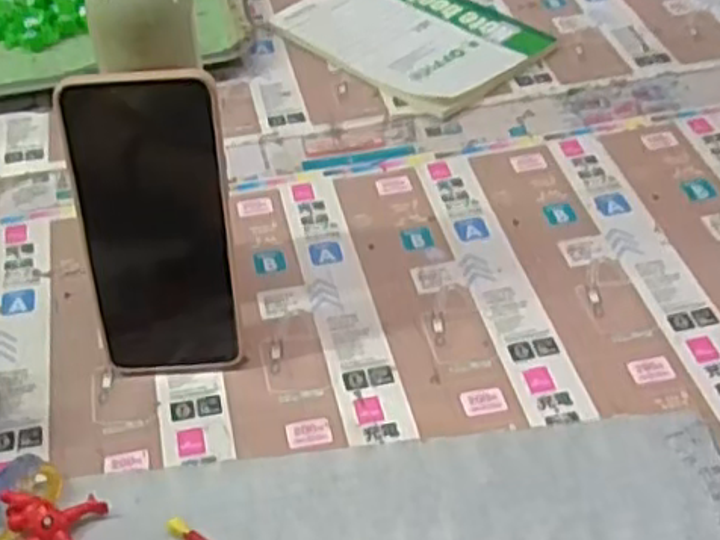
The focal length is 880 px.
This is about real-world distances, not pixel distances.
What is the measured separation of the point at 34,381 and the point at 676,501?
0.344m

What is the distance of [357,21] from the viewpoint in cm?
74.5

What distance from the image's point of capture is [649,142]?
638 mm

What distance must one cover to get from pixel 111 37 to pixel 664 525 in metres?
0.349

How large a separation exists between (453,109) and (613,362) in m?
0.246

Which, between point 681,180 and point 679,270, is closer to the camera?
point 679,270

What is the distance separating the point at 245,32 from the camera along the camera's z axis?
2.360 ft

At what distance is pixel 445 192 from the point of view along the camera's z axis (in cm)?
60.1

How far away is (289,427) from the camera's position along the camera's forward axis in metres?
0.462

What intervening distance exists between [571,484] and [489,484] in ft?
0.132

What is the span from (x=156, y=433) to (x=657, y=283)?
305mm

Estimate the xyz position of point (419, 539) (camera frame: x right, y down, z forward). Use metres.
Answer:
(0.028, 0.129, 0.415)

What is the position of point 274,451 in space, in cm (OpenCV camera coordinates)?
(-4.5, 9.5, 45.1)

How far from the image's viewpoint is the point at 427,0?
764 millimetres

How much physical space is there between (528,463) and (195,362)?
194 millimetres

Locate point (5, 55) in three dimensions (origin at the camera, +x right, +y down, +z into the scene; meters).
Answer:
(-0.291, -0.174, 0.724)

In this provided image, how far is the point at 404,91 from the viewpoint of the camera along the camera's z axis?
0.680 metres

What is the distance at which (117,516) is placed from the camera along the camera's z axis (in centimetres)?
42.0

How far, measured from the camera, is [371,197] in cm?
60.0
